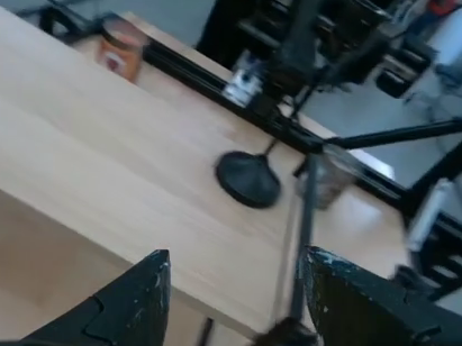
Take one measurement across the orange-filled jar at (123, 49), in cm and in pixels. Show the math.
Physical size: about 6.8 cm
Endpoints: (100, 42), (142, 55)
Size in the image = sqrt((142 - 100)^2 + (55 - 42)^2) = 44 px
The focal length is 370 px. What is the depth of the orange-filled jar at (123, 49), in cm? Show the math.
Depth = focal length * physical size / size in the image = 370 * 6.8 / 44 = 57.2 cm
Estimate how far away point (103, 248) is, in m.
0.232
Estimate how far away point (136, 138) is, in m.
0.317
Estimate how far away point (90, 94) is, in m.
0.333
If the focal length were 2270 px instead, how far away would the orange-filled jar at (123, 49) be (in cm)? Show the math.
Depth = focal length * physical size / size in the image = 2270 * 6.8 / 44 = 350.8 cm
